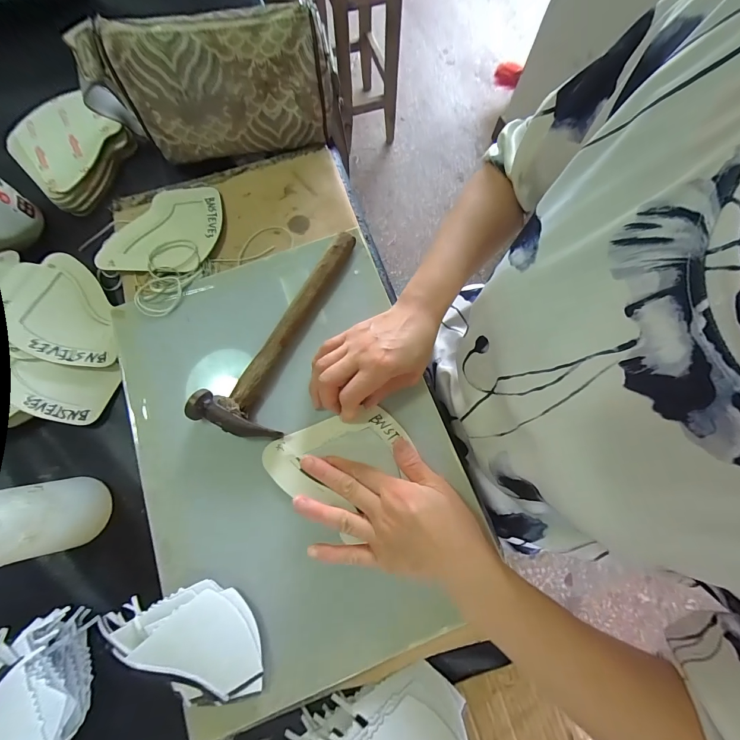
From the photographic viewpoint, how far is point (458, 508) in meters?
0.283

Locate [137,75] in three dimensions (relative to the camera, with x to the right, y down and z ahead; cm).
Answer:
(-25.0, -31.9, 36.3)

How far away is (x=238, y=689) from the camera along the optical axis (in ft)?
0.898

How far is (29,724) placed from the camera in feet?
0.902

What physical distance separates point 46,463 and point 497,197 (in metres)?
0.543

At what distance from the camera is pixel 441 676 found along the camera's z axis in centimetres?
31.1

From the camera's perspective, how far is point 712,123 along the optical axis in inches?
5.92

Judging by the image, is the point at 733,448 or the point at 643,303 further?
the point at 643,303

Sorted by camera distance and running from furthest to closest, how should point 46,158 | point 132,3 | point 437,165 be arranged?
1. point 437,165
2. point 132,3
3. point 46,158

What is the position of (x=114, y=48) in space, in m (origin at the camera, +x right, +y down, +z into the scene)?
(-0.264, -0.334, 0.348)

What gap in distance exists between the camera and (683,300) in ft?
0.526

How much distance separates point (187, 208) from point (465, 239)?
34.7cm

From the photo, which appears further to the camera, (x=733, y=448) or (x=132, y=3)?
(x=132, y=3)

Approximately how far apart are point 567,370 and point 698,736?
0.770 ft

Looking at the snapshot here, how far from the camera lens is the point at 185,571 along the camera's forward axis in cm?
30.7

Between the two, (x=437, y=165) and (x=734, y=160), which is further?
(x=437, y=165)

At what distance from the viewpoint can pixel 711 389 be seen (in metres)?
0.156

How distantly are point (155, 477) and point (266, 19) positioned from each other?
497 mm

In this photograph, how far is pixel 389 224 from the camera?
1.338 m

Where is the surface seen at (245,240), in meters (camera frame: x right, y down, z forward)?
(-0.153, -0.161, 0.420)

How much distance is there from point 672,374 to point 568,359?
54mm

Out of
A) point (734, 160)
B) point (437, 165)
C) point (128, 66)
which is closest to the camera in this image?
point (734, 160)

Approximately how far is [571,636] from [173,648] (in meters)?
0.304
